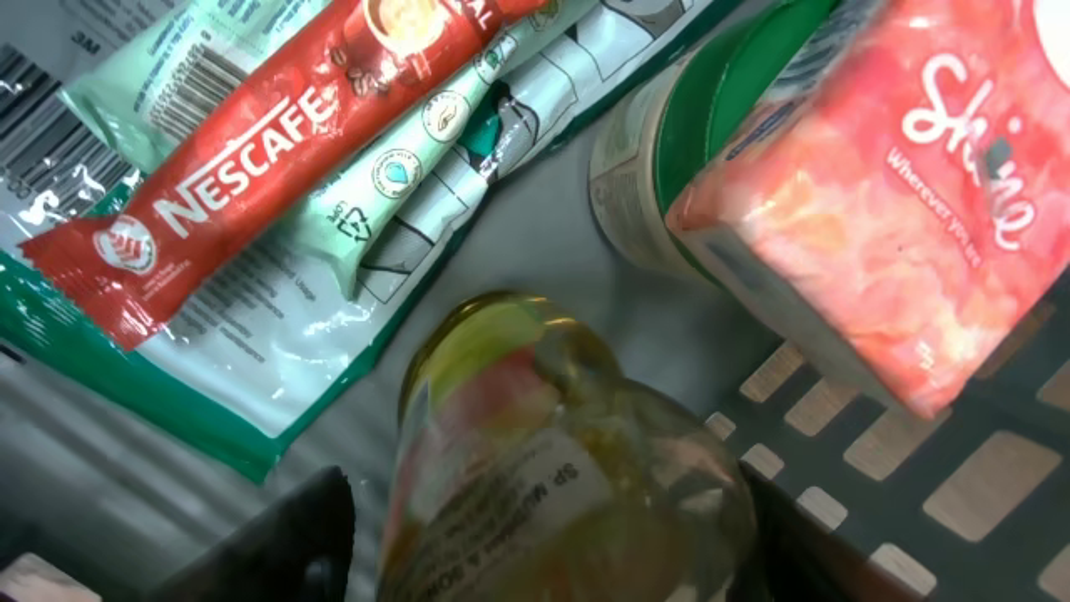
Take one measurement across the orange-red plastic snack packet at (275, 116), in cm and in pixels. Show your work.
True size: about 2.6 cm
Edge pixels: (247, 80), (322, 176)
Size in the image = sqrt((322 - 247)^2 + (176 - 80)^2) = 122 px
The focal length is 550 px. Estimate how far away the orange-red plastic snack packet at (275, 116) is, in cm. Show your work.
Distance from the camera = focal length * true size / size in the image = 550 * 2.6 / 122 = 11.7 cm
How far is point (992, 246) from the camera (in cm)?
8.2
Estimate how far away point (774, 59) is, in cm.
10.0
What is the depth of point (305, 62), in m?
0.121
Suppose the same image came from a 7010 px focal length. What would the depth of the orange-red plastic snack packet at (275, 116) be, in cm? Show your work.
Distance from the camera = focal length * true size / size in the image = 7010 * 2.6 / 122 = 149.4 cm
